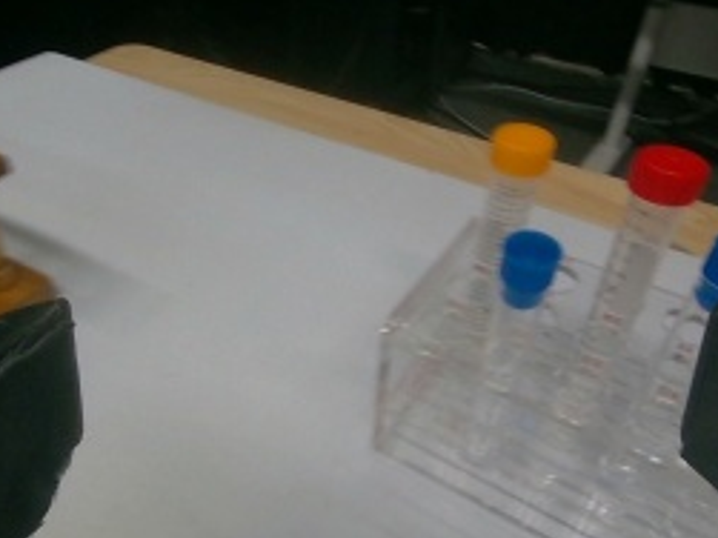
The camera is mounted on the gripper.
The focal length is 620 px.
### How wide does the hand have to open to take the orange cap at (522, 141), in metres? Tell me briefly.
To grasp the orange cap at (522, 141), the gripper must open about 0.020 m.

